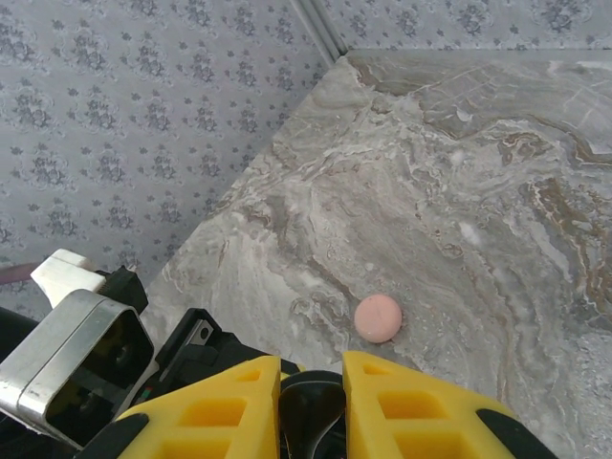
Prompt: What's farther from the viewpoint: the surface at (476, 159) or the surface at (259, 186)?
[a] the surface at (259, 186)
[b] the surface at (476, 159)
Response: a

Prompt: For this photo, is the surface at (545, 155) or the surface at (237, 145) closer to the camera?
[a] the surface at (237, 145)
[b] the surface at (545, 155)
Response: b

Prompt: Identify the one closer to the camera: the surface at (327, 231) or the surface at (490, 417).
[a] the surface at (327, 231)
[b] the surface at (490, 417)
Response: b

